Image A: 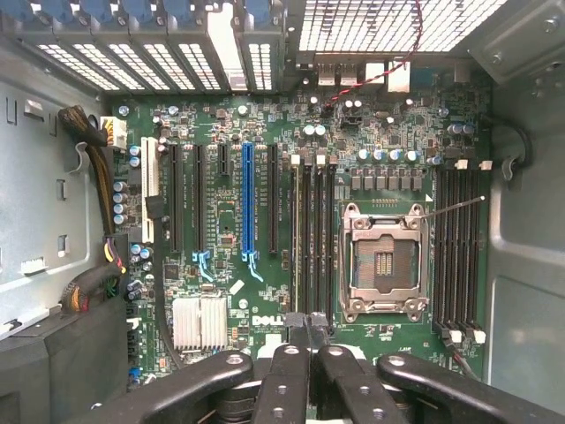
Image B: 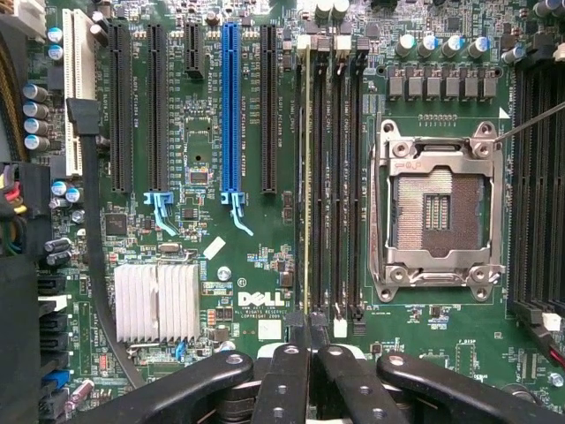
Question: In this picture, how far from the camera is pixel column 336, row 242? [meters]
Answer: 0.196

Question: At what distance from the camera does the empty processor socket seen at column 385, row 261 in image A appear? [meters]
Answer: 0.298

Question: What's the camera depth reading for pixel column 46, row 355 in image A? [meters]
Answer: 0.183

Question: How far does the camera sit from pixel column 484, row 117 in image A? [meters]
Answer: 0.280

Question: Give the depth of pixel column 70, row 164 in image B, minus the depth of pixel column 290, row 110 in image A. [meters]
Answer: -0.112

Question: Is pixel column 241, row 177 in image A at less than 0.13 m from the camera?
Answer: no

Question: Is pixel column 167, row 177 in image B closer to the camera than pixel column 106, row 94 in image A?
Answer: yes

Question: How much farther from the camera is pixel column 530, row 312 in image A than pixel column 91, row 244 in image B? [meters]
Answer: 0.065

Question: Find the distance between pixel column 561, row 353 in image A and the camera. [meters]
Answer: 0.226

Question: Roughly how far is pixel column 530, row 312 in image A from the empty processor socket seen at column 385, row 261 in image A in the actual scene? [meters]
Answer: 0.109

